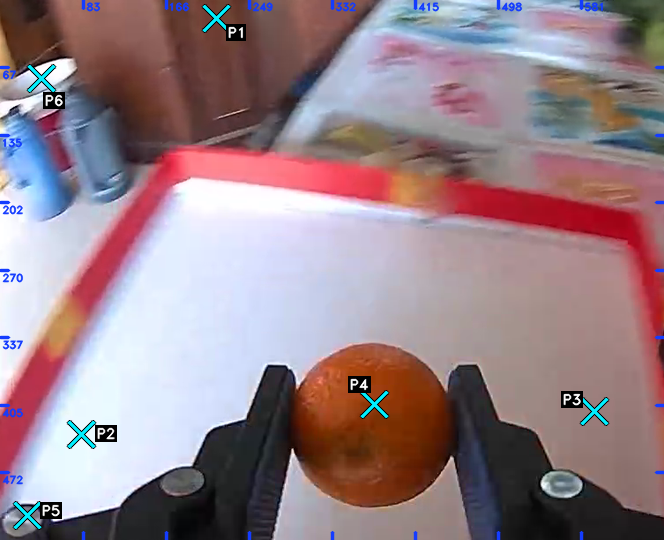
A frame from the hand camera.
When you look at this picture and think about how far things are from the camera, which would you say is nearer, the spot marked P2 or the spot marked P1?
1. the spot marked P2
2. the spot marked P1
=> 1.
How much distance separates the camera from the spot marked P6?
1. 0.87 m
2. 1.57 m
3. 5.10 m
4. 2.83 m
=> 2.
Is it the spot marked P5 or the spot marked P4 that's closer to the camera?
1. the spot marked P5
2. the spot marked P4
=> 1.
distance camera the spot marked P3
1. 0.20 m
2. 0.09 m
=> 1.
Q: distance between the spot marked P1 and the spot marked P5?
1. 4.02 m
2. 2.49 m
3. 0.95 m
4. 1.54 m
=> 4.
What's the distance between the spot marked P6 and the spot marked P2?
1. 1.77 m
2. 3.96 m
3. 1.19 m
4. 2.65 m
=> 1.
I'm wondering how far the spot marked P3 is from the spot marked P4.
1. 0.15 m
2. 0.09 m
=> 1.
